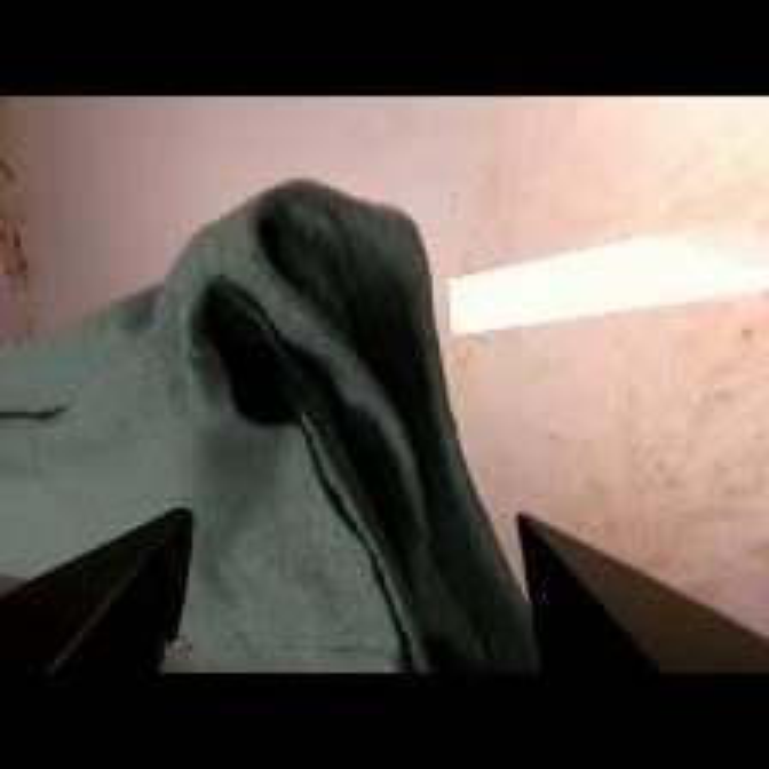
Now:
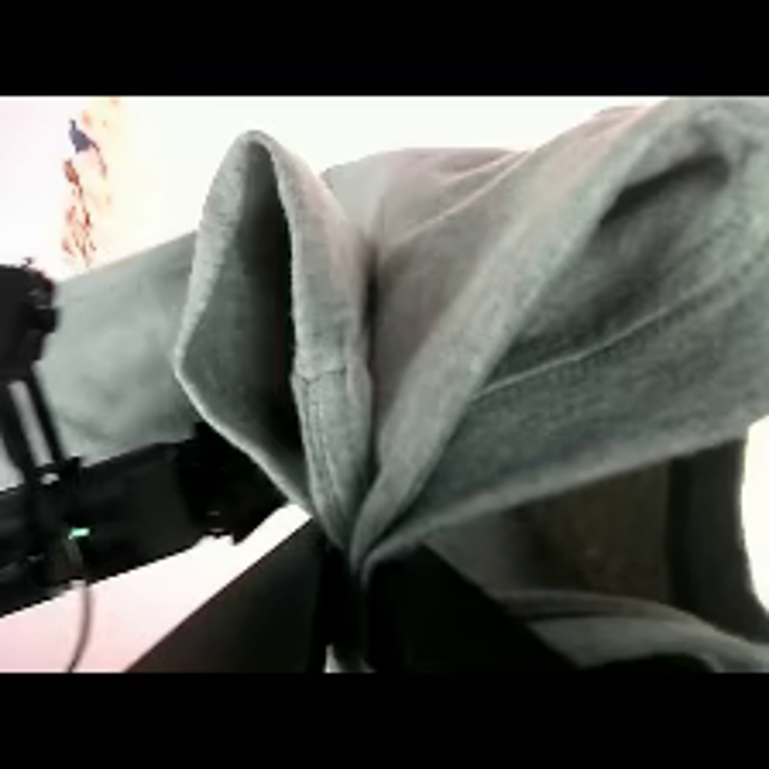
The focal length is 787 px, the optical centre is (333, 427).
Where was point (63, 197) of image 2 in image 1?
out of view
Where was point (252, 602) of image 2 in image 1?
on the gripper
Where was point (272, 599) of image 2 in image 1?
on the gripper
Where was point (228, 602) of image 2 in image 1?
on the gripper
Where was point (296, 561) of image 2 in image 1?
on the gripper
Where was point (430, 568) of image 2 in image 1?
on the gripper
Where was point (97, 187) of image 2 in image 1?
out of view
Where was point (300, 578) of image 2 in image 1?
on the gripper
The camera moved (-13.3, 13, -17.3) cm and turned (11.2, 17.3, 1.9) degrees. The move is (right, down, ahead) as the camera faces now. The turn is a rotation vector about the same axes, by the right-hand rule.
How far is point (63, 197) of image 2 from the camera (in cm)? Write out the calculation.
Match in image 1: out of view, so can't triangulate
Depth ≈ 52.0 cm
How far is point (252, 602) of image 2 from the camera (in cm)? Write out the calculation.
Match in image 1: it moves with the camera, so can't triangulate
Depth ≈ 11.9 cm
